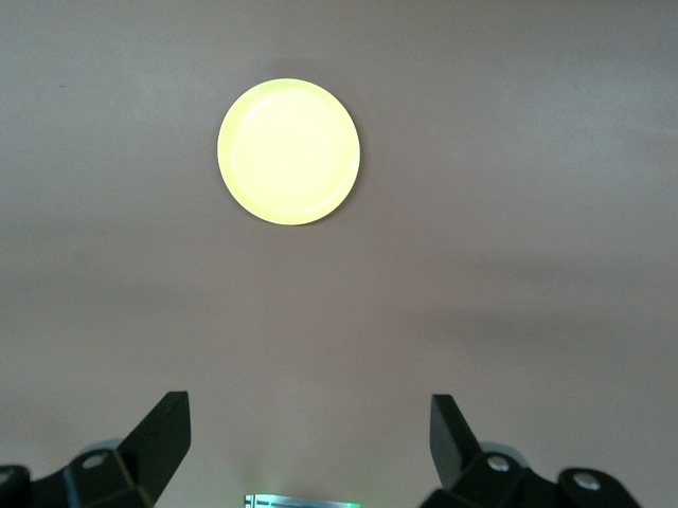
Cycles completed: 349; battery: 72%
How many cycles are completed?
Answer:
349 cycles
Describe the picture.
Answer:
A round, pale yellow-green plate lies on a plain grey surface, with two black gripper fingers and part of a shiny, pale bluish item at the bottom edge.
distance from the yellow plate at (288, 150) to point (560, 437)?
Answer:
601 mm
Which lies at a shorter distance from the camera: the yellow plate at (288, 150) or point (560, 437)?
Answer:
the yellow plate at (288, 150)
From point (178, 221), how far is point (492, 383)?
Answer:
520 mm
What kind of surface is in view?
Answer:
A plain, smooth grey surface
what depth is point (569, 346) at
Answer:
602 mm
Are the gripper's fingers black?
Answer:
Yes, the gripper's fingers are black.
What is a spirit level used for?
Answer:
It is used to check whether a surface is level or upright.
